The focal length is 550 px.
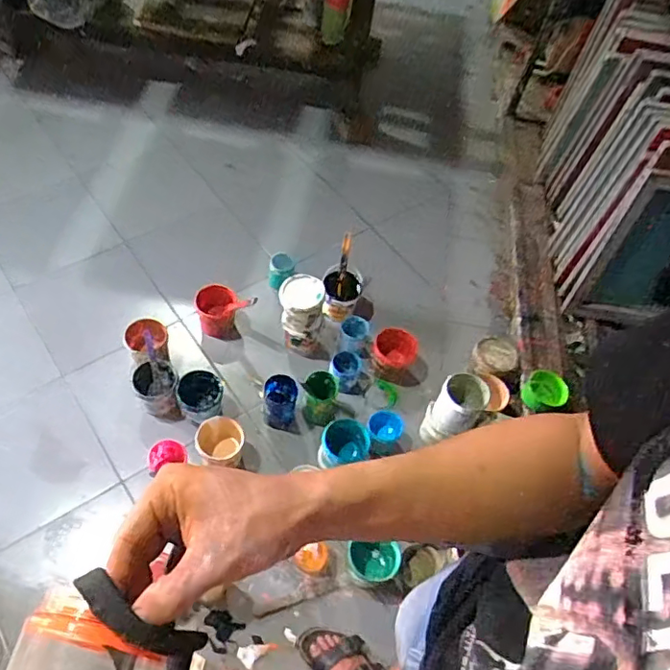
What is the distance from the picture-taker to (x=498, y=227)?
6.144 feet

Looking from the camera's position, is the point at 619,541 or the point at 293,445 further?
the point at 293,445

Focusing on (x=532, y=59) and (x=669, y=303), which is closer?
(x=669, y=303)

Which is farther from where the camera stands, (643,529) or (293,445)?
(293,445)

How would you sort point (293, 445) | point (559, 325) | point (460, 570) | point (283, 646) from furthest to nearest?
point (559, 325)
point (293, 445)
point (283, 646)
point (460, 570)

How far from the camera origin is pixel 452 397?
1.427m

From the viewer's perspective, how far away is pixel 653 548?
0.275m

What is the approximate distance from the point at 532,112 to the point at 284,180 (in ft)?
2.707

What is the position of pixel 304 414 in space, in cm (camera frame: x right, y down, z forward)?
(-9.8, 24.1, 160.1)

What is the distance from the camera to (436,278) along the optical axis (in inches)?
74.54

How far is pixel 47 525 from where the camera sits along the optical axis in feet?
4.268

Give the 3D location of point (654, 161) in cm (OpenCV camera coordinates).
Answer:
(76.7, -41.2, 148.3)

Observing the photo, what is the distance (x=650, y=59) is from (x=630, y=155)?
245 millimetres

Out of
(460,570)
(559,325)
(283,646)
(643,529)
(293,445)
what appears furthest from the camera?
(559,325)

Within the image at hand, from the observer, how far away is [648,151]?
4.940 feet

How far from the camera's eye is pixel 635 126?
1540mm

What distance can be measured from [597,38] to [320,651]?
180.8 centimetres

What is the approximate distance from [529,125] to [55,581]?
1.908m

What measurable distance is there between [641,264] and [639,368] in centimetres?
28.4

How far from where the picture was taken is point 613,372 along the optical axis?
5.471 feet

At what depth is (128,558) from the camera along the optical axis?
0.293m

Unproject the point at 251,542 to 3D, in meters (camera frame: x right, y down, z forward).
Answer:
(-0.048, 0.118, 0.295)

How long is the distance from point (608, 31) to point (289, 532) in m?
1.835
